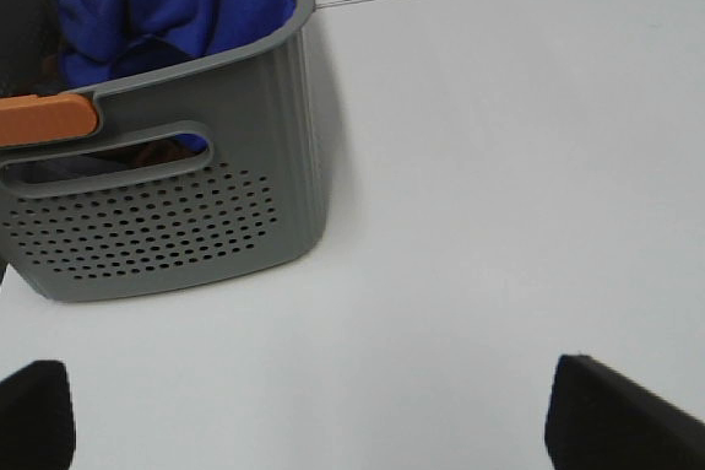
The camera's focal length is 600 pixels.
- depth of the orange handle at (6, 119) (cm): 30.1
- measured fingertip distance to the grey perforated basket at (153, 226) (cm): 28.7
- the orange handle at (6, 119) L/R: left
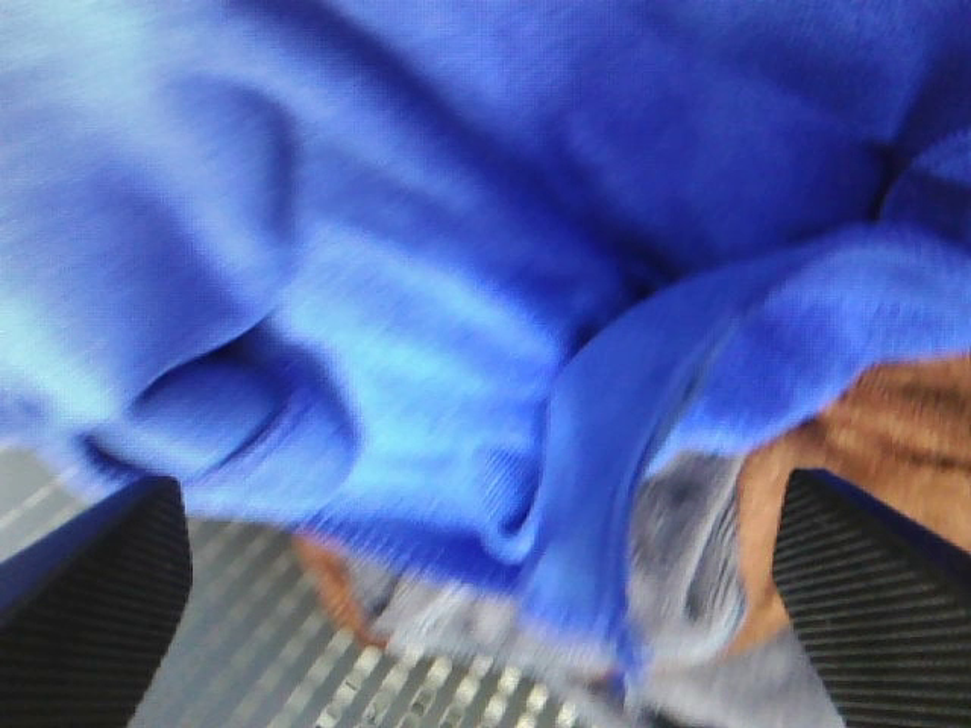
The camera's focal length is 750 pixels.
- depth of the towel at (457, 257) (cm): 15.2
